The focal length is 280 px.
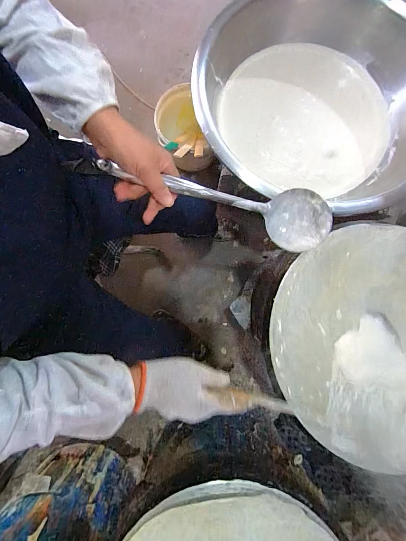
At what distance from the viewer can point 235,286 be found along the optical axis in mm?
1159

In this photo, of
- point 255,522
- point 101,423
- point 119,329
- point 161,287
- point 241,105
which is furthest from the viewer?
point 161,287

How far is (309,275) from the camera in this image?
0.487 m

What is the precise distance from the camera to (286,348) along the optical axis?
483 mm

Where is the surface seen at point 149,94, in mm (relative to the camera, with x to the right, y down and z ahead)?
(-251, -841, 1181)

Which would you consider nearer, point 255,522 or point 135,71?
point 255,522

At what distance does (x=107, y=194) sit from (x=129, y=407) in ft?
1.208

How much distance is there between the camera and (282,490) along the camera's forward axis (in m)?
0.478

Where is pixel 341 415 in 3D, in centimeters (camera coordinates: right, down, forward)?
(22.1, 22.2, 48.7)

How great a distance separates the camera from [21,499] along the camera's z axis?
756mm

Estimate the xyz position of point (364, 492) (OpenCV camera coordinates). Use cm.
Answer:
(57.2, 75.8, 112.6)

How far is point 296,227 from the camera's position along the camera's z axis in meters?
0.436

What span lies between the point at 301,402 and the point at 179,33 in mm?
1657

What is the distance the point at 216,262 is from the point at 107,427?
826 millimetres

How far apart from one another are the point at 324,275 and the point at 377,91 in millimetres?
670

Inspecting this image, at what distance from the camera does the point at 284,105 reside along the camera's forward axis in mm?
739

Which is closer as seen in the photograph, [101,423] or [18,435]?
[18,435]

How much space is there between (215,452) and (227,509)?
104mm

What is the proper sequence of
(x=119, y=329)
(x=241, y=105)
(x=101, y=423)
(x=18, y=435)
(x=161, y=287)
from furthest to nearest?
(x=161, y=287), (x=241, y=105), (x=119, y=329), (x=101, y=423), (x=18, y=435)

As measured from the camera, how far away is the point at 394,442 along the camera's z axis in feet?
1.608

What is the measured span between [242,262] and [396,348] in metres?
0.712

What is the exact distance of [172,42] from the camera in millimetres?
1248

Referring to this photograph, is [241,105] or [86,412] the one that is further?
[241,105]
